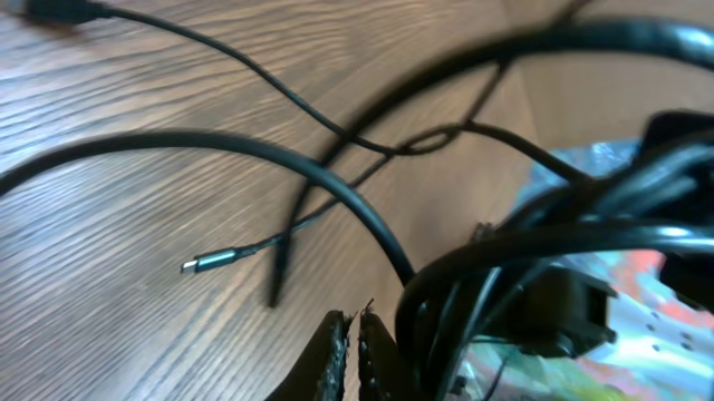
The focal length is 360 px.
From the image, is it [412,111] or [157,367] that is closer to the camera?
[157,367]

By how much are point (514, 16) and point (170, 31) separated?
70.6 cm

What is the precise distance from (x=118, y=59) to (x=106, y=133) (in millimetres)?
46

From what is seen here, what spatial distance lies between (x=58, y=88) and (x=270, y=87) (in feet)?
0.46

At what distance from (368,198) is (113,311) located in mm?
236

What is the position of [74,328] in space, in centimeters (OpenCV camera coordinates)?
(-15.0, 6.7, 18.9)

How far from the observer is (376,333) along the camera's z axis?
77 millimetres

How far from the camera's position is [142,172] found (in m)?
0.22

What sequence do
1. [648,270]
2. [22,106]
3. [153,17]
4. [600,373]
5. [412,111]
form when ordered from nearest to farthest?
[22,106] < [153,17] < [412,111] < [648,270] < [600,373]

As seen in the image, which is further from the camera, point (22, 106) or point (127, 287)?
point (127, 287)

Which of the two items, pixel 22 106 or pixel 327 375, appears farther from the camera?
pixel 22 106

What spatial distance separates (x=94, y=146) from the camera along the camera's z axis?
7.94 inches

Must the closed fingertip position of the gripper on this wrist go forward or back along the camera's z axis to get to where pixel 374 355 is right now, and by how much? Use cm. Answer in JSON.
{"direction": "back", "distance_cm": 2.7}

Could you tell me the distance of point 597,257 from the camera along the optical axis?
36.66 inches

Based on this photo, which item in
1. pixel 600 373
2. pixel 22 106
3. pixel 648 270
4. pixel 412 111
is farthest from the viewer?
pixel 600 373

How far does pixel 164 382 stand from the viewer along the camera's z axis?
0.22 meters

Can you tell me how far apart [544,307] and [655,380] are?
0.11 m

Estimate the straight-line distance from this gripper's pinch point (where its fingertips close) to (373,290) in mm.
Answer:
278

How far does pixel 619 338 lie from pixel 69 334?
42.6 cm

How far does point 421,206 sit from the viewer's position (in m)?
0.44

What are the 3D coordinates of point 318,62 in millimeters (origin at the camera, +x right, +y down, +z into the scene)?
(-37, -129, 336)

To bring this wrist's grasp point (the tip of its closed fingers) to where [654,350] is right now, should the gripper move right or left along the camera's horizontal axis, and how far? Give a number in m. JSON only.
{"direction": "right", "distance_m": 0.274}

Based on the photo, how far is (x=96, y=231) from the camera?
0.655 feet

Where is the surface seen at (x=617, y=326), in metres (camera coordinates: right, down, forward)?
(0.247, 0.120, 0.341)

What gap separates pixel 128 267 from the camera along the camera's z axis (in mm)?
210

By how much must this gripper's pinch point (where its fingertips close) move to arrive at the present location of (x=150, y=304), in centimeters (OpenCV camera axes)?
(-12.4, 2.9, 12.1)

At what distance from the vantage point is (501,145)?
65.8 centimetres
